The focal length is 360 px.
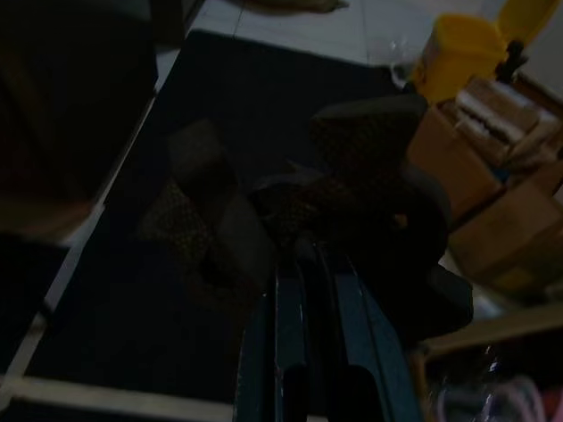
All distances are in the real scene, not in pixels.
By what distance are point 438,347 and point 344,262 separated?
44.7 centimetres

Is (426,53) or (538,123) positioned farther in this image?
(426,53)

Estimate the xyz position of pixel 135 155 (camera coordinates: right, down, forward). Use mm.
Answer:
(-385, -146, 949)

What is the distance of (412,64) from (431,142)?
664 millimetres

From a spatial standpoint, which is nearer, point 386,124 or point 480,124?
point 386,124

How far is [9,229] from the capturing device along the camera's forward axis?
797 millimetres

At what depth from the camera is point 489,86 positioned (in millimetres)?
773

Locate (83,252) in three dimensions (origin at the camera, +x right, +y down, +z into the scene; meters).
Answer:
(-0.433, 0.092, 0.790)

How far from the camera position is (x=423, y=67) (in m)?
1.186

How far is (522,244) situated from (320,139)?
71.3 centimetres

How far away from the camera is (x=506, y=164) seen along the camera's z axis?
0.730 m

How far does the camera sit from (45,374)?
25.46 inches

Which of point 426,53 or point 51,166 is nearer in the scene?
point 51,166

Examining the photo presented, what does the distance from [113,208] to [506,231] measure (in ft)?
2.788

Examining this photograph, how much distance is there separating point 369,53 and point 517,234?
0.959 metres

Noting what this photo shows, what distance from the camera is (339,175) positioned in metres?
0.108

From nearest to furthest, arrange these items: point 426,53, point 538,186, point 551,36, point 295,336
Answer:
1. point 295,336
2. point 538,186
3. point 551,36
4. point 426,53

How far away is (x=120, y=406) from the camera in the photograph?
0.635 m

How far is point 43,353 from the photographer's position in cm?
66.5

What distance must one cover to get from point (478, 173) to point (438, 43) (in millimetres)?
579

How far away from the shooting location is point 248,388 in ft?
0.214

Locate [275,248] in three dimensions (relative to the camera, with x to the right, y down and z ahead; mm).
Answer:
(-2, 12, 117)

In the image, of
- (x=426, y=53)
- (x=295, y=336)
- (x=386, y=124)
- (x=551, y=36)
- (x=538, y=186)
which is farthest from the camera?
(x=426, y=53)
